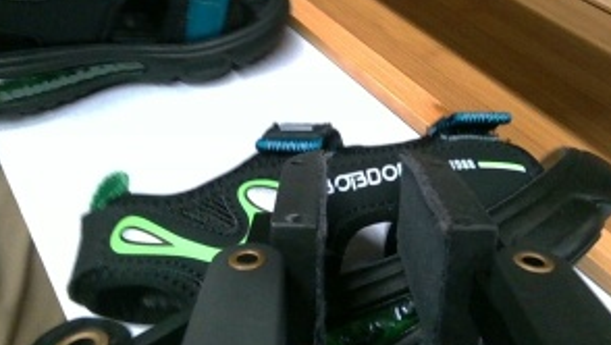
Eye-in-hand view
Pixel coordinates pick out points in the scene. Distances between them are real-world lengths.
Q: Please estimate how far the point at (564, 50) lies from the point at (140, 183).
A: 27 cm
Q: distance camera the point at (564, 50)
A: 29 cm
Q: How far off is the point at (217, 194) from the point at (100, 269)?
A: 3 cm
Q: Estimate depth: the point at (140, 183).
A: 21 cm
Q: I'd like the distance from the camera to the point at (21, 277).
A: 30 cm
